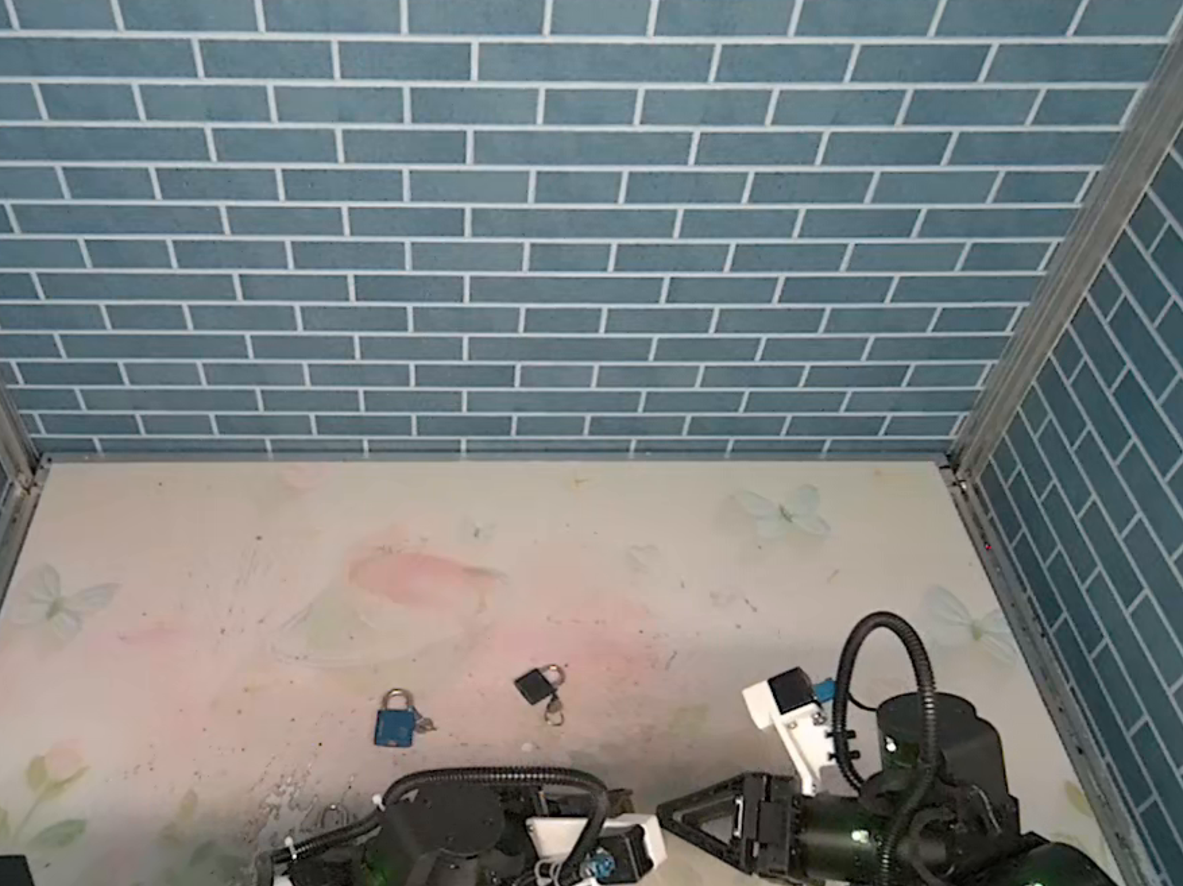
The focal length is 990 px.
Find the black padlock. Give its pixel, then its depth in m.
(536, 685), 1.019 m
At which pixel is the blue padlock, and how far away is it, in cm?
(394, 723), 98.6 cm
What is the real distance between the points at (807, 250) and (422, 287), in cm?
41.0
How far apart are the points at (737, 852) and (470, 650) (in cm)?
44.6
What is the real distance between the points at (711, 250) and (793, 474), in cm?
33.1
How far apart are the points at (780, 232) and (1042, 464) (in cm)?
41.6
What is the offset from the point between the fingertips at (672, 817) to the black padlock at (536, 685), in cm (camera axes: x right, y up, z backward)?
-8.0, 6.0, -28.1
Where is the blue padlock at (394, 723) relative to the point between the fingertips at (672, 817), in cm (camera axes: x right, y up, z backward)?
-22.3, 2.7, -24.8
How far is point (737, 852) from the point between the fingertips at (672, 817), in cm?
8.1
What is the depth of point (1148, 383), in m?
0.961
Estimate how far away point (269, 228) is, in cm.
102.3
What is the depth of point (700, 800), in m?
0.699
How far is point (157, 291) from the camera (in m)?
1.084
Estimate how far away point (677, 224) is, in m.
1.021
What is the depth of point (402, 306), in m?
1.101
